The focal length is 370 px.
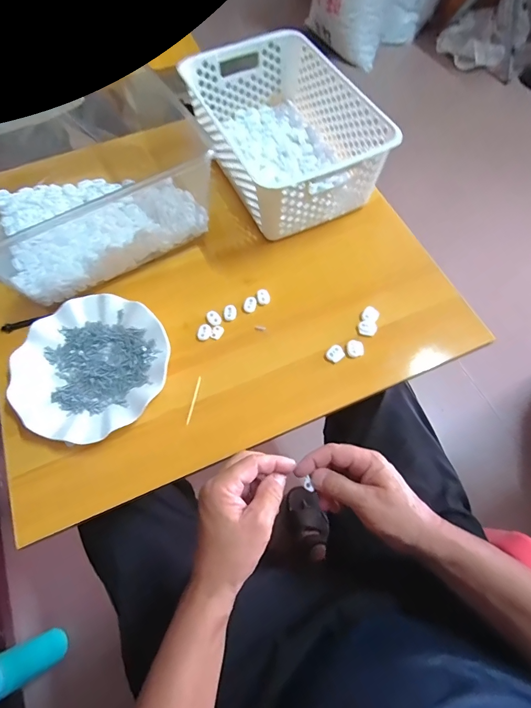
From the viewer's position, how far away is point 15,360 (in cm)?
44.1

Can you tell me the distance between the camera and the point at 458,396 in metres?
0.907

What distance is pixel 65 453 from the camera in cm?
41.3

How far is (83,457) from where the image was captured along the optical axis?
0.411 metres

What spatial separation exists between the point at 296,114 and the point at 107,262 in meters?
0.415

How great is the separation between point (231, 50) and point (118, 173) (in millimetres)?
259

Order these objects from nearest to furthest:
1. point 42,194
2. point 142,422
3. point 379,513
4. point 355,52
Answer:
point 379,513 → point 142,422 → point 42,194 → point 355,52

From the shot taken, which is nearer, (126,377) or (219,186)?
(126,377)

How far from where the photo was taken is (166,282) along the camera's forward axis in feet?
1.677

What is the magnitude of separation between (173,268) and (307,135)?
310 millimetres

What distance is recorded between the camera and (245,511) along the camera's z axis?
0.323 metres

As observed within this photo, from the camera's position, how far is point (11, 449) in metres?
0.412

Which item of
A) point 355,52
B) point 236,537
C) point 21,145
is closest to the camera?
point 236,537

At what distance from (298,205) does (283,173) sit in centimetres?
10.4

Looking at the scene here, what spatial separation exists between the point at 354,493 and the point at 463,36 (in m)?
2.064

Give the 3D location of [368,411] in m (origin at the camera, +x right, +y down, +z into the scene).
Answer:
(0.151, 0.083, 0.534)

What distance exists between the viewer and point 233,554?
0.300m

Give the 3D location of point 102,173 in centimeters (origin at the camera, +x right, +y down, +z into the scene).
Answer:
(-27.0, -30.0, 60.9)

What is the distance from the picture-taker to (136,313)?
47.2 centimetres

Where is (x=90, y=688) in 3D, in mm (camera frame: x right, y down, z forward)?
(-352, 673, 737)

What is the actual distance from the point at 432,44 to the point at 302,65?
1531 millimetres

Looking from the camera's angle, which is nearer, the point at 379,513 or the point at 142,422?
the point at 379,513

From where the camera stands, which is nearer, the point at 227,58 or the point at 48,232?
the point at 48,232
